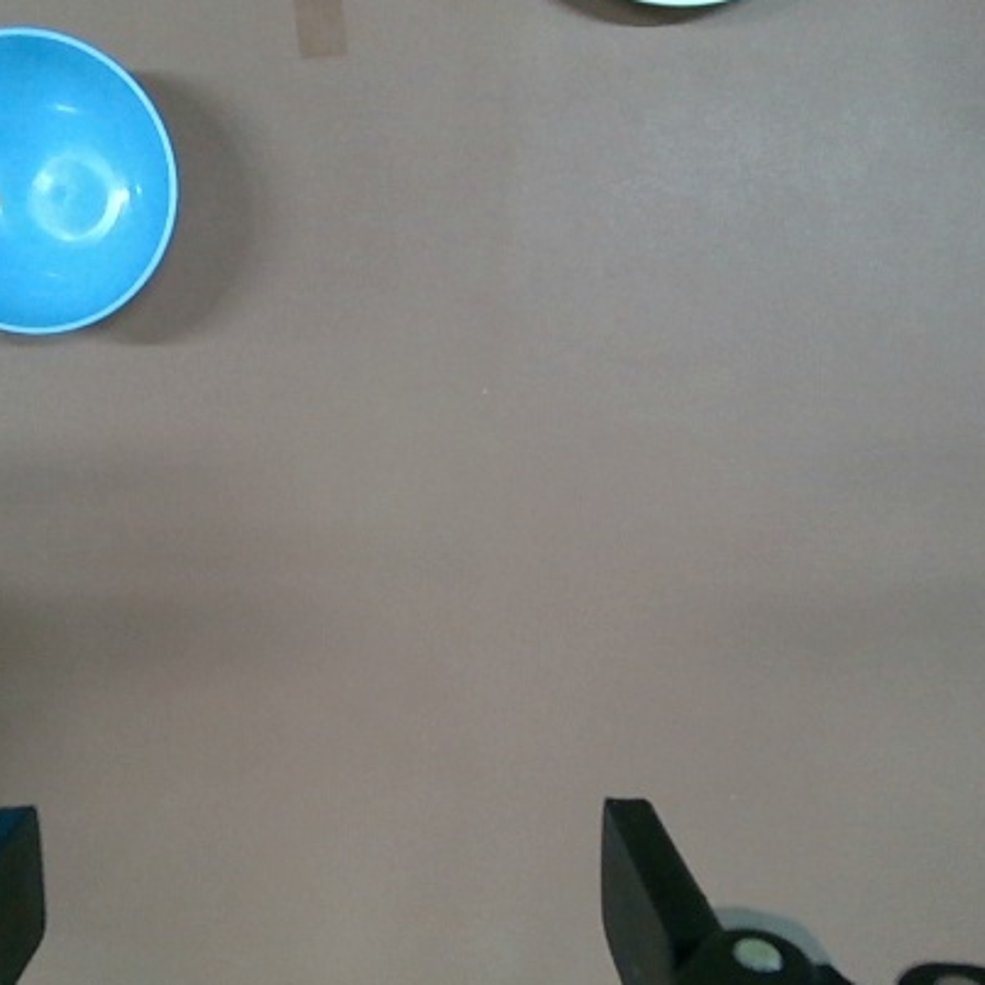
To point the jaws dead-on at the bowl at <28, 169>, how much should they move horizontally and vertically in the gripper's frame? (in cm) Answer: 16.8 cm left; 18.0 cm up
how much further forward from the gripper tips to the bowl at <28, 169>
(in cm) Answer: 32.0 cm
